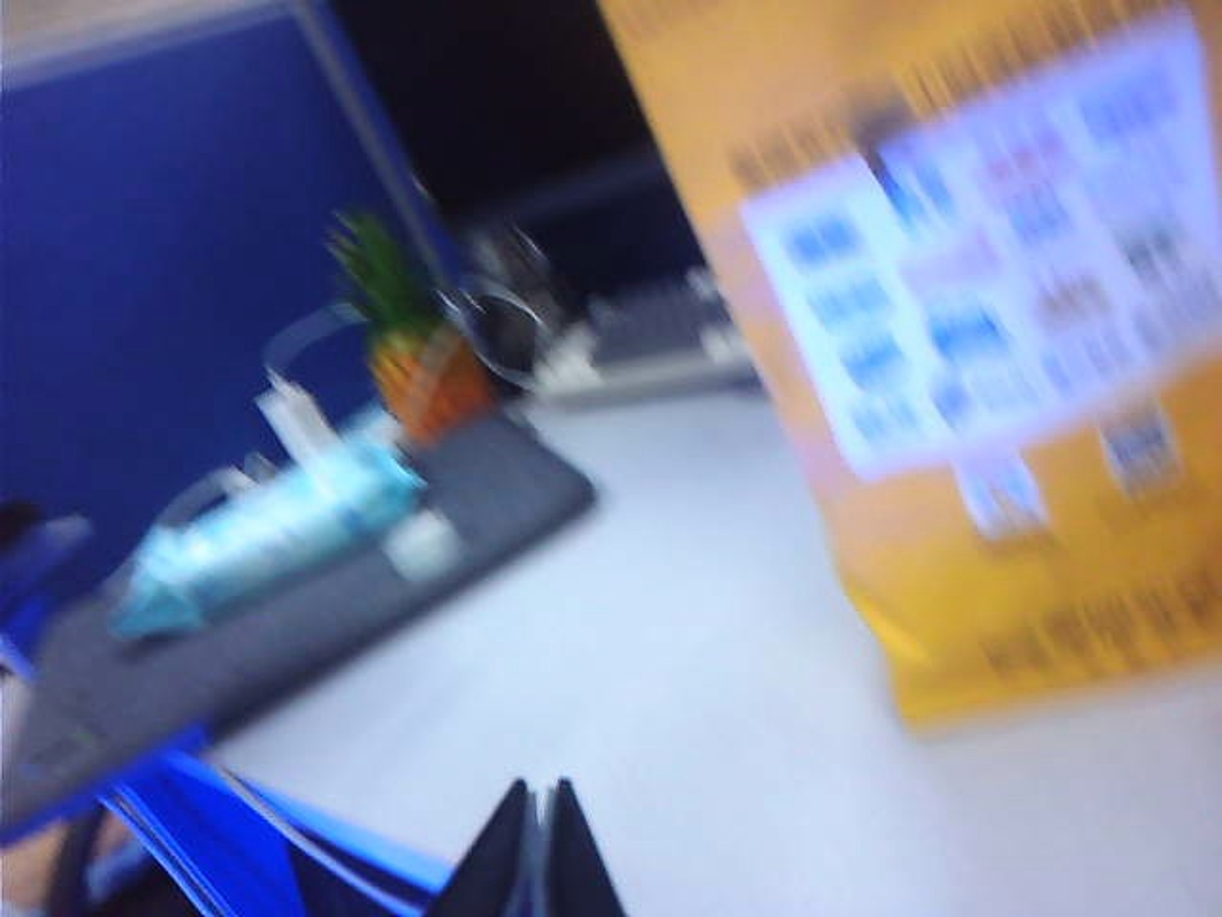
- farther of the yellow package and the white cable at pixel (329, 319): white cable
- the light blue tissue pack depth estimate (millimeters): 623
